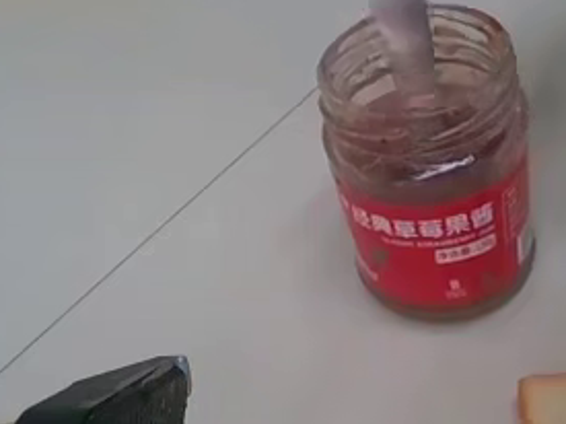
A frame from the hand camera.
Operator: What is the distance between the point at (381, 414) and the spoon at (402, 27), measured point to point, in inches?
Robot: 4.1 in
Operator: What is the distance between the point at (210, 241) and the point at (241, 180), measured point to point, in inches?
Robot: 1.3 in
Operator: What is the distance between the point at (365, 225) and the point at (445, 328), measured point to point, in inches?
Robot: 1.8 in
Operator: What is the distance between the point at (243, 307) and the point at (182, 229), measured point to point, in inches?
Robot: 2.0 in
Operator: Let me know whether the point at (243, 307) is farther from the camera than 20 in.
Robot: No
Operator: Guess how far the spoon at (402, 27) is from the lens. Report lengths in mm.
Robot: 209 mm
